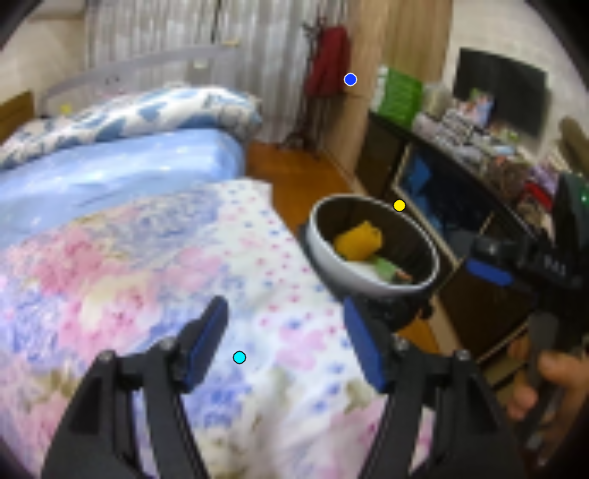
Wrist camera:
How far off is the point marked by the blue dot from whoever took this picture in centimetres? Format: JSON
{"value_cm": 144.2}
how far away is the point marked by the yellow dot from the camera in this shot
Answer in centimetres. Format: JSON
{"value_cm": 110.3}
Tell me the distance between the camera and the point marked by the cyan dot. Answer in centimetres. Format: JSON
{"value_cm": 19.1}
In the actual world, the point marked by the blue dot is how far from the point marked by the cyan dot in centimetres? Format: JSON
{"value_cm": 198.9}
